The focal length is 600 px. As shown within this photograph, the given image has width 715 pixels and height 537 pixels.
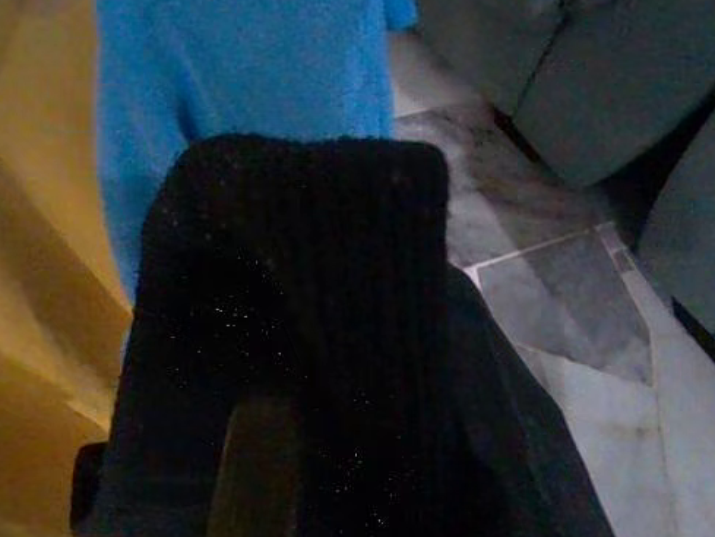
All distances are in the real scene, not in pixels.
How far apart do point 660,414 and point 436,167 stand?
0.869 meters

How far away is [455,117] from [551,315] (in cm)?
36.0

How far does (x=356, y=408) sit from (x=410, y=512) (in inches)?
0.46

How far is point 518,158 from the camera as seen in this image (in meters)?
0.954

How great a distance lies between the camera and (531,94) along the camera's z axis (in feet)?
2.735

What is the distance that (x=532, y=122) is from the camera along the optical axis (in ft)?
2.827

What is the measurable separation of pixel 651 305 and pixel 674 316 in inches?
1.36

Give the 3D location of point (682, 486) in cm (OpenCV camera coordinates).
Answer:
(41.2, 27.6, 77.4)

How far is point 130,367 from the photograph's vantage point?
83mm

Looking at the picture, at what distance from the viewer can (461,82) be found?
1.013 metres

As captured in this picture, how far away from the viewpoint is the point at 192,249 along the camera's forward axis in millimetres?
68

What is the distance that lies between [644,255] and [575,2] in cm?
36.8

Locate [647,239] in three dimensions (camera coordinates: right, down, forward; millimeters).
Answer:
(397, -41, 825)

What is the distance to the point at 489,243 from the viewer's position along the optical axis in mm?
878

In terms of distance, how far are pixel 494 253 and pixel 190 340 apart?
0.824m

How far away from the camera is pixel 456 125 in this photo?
0.972 metres

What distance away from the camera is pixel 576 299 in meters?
0.857

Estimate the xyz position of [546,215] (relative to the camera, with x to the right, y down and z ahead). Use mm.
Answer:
(287, -81, 912)
